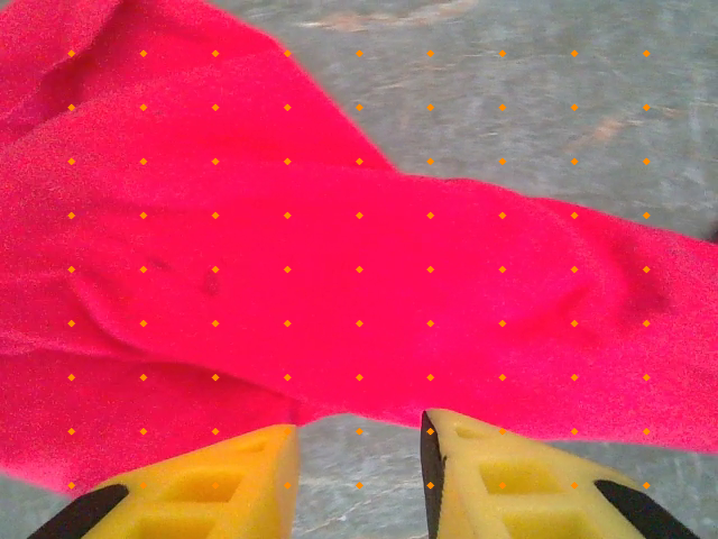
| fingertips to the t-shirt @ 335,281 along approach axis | 11.5 centimeters |
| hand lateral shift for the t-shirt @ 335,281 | 1.1 centimeters to the left |
